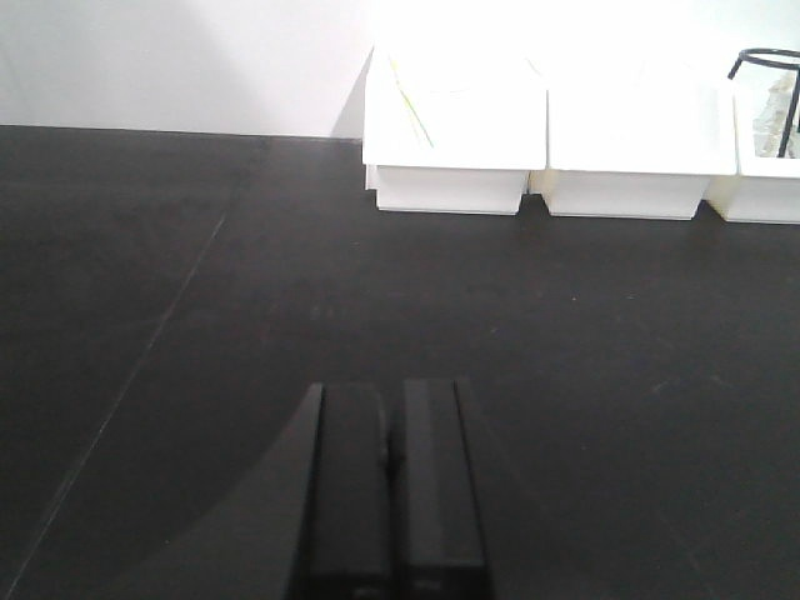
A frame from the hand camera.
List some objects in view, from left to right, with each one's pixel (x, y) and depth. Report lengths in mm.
- white plastic bin: [721, 104], 536 mm
- black wire object: [750, 55], 590 mm
- white plastic bin: [763, 189], 532 mm

